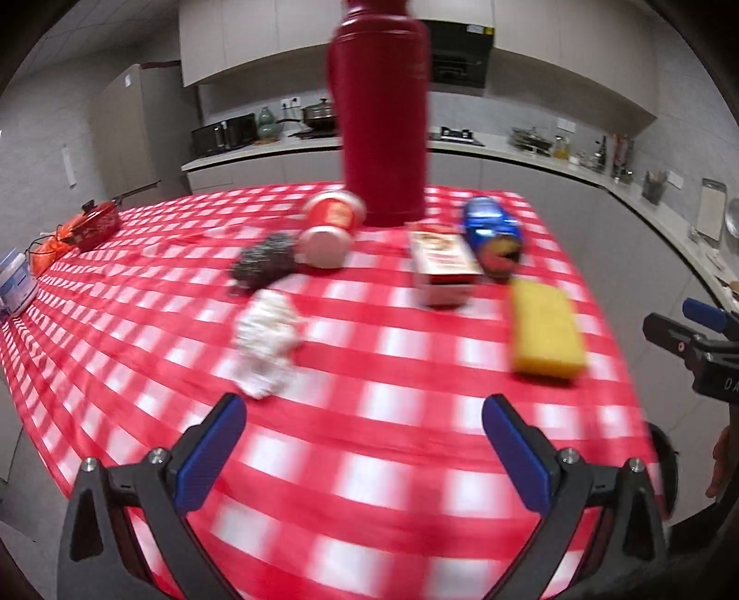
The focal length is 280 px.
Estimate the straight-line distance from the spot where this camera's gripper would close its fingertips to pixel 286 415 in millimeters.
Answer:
76

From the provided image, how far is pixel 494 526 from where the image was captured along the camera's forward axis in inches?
4.47

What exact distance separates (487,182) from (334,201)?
4.809ft

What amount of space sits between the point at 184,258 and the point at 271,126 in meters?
1.938

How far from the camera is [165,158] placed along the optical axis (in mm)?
1516

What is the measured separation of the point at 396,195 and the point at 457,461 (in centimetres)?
32.2

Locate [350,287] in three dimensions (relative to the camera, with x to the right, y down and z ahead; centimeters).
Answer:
(-0.9, -2.7, 27.8)

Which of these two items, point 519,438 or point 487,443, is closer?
point 519,438

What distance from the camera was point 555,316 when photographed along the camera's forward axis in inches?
7.92

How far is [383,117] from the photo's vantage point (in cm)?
28.5

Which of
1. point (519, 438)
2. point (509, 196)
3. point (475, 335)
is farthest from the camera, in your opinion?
point (509, 196)

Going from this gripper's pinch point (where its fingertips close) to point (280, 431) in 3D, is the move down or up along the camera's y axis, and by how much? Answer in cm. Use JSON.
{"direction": "down", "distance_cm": 4.2}

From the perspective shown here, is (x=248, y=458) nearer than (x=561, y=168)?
Yes

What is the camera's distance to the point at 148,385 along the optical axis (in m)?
0.194

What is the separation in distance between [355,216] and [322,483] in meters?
0.268

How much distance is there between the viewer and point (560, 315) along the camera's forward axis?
202 millimetres

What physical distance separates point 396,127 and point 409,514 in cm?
38.5

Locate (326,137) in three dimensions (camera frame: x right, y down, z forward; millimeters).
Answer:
(-215, -1129, 1537)

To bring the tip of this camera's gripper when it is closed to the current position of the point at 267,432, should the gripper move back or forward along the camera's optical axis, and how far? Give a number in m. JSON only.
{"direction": "forward", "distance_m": 0.038}

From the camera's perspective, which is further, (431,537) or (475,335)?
(475,335)

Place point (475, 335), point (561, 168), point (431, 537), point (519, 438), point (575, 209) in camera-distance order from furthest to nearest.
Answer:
point (575, 209) > point (561, 168) > point (475, 335) > point (431, 537) > point (519, 438)

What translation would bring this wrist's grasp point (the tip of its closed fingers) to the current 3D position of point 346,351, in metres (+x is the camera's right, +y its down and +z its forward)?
(-0.011, -0.006, 0.088)

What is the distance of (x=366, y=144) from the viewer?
313mm

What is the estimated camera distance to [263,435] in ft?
0.549

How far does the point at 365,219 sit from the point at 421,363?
0.245 m

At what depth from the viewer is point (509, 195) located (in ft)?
1.605

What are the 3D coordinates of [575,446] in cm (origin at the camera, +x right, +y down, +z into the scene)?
(15.1, 9.2, 13.9)
